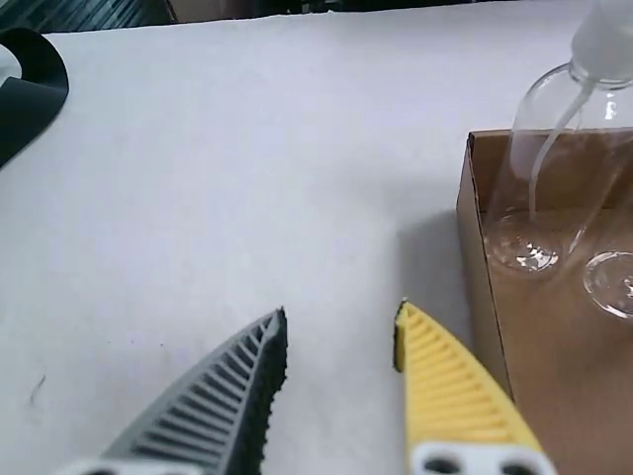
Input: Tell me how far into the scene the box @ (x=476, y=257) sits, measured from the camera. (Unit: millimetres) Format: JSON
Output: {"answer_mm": 196}
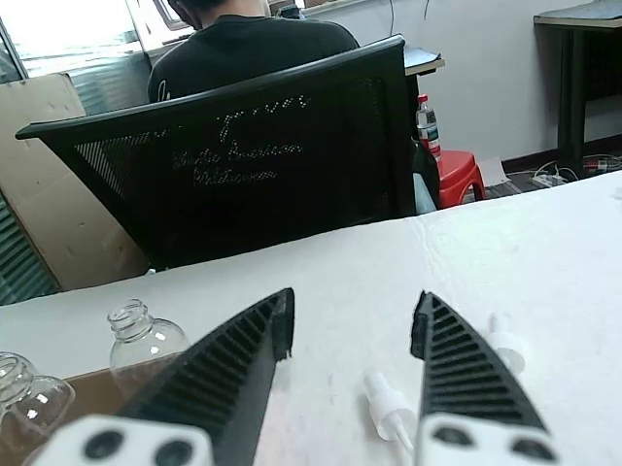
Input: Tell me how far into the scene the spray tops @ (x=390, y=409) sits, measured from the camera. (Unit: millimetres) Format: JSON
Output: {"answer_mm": 256}
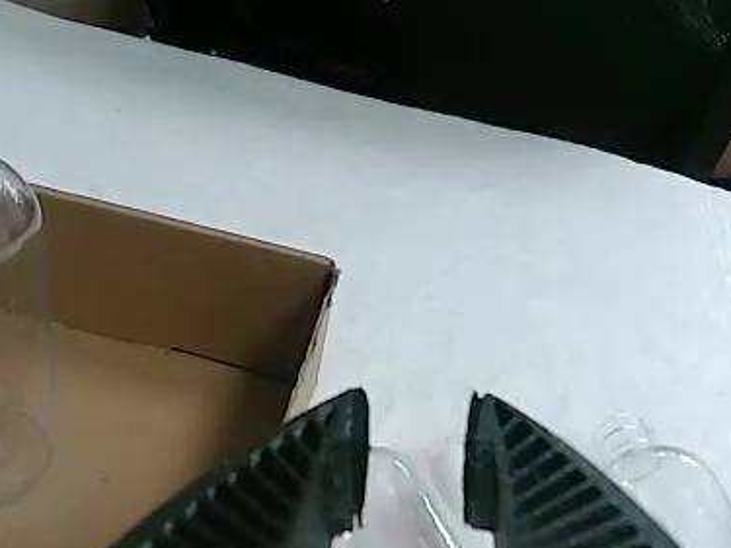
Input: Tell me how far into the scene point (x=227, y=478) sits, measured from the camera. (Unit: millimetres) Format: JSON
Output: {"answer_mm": 113}
